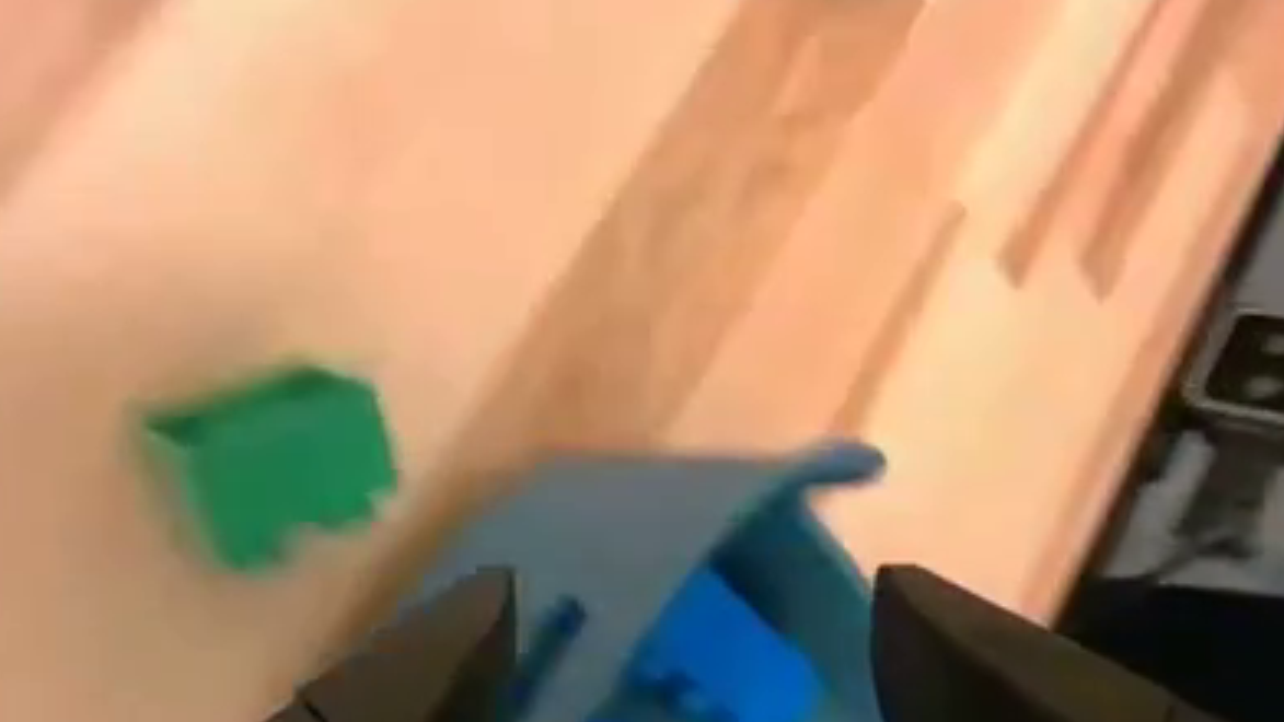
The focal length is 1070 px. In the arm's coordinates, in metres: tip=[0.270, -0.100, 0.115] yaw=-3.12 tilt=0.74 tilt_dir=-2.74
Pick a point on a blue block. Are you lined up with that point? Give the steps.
Blue block: pixel (724, 671)
Going straight down, the gripper lands at: (344, 527)
Offset right in the image ≈ 0.081 m
Offset up in the image ≈ -0.039 m
Image right, in the arm's axes = (cos(yaw), sin(yaw)) = (cos(-3.12), sin(-3.12)) = (-1.000, -0.022)
Image up, in the arm's axes = (-sin(yaw), cos(yaw)) = (0.022, -1.000)
Move = offset right × image right + offset up × image up = 0.081 × (-1.000, -0.022) + (-0.039) × (0.022, -1.000) = (-0.082, 0.037) m
New position = tip + move = (0.270, -0.100) + (-0.082, 0.037) = (0.188, -0.063) m
Length of the move = √((-0.082)² + 0.037²) = 0.090 m
Lined up (within 0.02 m)? 0.090 ≥ 0.02, so no
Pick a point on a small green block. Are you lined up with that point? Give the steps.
Small green block: pixel (270, 447)
Going straight down, the gripper lands at: (344, 527)
Offset right in the image ≈ -0.012 m
Offset up in the image ≈ 0.013 m
Image right, in the arm's axes = (cos(yaw), sin(yaw)) = (cos(-3.12), sin(-3.12)) = (-1.000, -0.022)
Image up, in the arm's axes = (-sin(yaw), cos(yaw)) = (0.022, -1.000)
Move = offset right × image right + offset up × image up = -0.012 × (-1.000, -0.022) + 0.013 × (0.022, -1.000) = (0.012, -0.013) m
New position = tip + move = (0.270, -0.100) + (0.012, -0.013) = (0.282, -0.113) m
Length of the move = √(0.012² + (-0.013)²) = 0.018 m
Lined up (within 0.02 m)? 0.018 < 0.02, so yes
